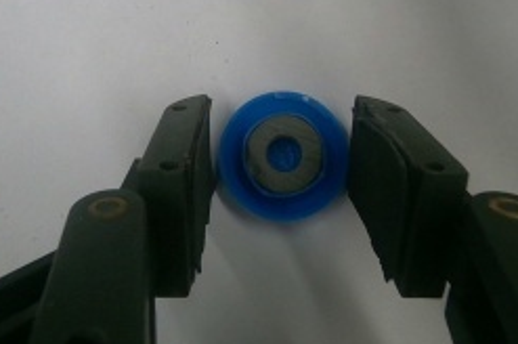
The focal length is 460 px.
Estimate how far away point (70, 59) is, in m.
0.112
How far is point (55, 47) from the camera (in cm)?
11.3
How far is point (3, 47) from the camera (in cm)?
11.3
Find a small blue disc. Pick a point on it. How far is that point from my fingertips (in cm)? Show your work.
Where the fingertips would meet: at (280, 156), depth ~ 11.2 cm
Small blue disc: at (284, 139), depth ~ 9.3 cm
Ahead = object depth - fingertip depth = 9.3 - 11.2 = -1.9 cm
Right of the fingertips ~ -0.1 cm
Down from the fingertips ~ -0.5 cm
Straight-line distance = sqrt(ahead**2 + right**2 + down**2) = sqrt((-1.9)**2 + (-0.1)**2 + (-0.5)**2) = 2.0 cm
